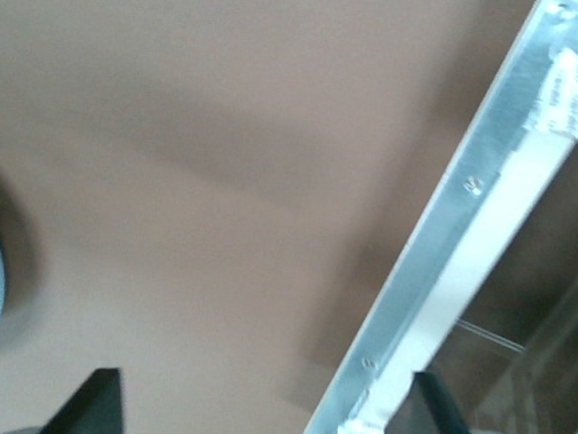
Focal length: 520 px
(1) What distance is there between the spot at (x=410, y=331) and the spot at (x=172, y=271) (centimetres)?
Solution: 16 cm
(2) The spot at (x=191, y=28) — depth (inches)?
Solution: 10 in
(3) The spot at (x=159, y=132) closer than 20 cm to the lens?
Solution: nope
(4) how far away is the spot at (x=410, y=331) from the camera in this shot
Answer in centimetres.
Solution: 28 cm
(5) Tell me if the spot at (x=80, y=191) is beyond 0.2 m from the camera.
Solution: yep
